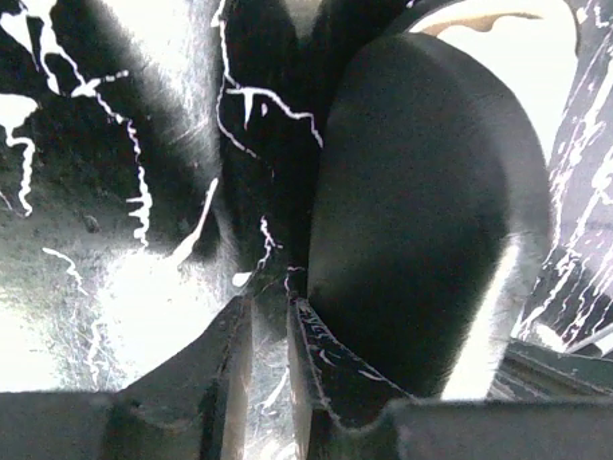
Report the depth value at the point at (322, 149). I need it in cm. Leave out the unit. 13.7
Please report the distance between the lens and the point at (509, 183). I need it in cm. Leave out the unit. 8.0
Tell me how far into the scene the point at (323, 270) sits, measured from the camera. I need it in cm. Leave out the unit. 14.2
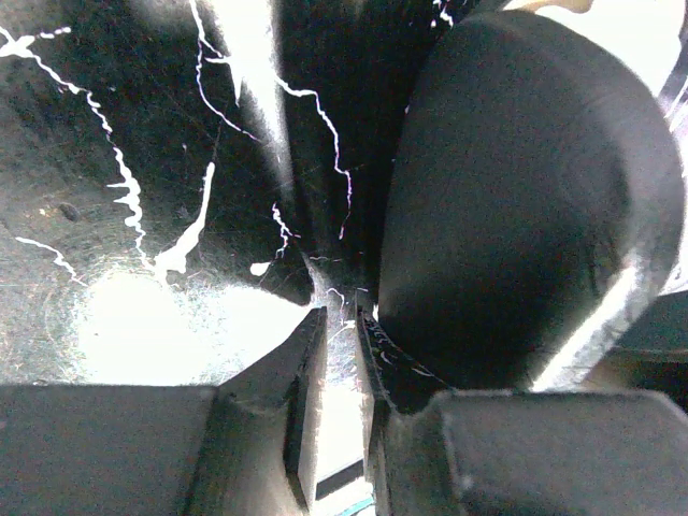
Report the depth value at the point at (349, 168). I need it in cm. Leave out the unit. 12.1
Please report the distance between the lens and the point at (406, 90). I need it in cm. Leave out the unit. 11.3
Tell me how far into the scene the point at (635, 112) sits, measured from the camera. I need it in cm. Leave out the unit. 6.7
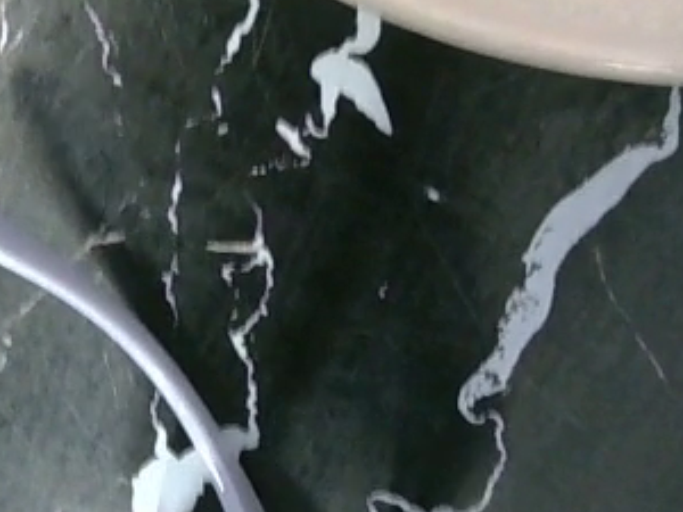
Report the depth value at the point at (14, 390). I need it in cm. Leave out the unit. 12.2
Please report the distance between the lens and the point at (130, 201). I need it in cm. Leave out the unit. 11.5
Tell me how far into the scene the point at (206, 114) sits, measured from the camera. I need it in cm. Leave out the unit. 11.0
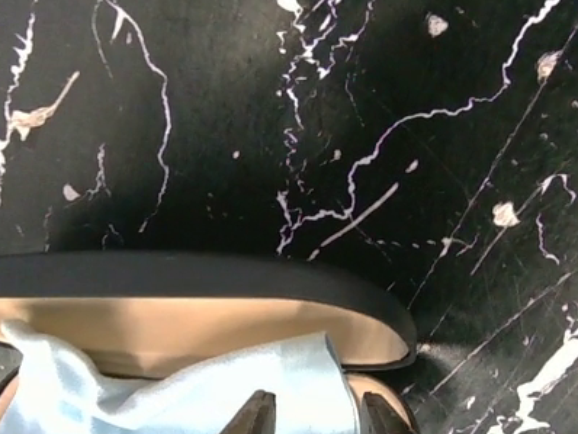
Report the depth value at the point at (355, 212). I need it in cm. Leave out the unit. 15.9
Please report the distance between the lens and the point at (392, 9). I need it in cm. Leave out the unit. 13.7
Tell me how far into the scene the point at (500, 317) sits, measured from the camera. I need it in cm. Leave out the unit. 15.3
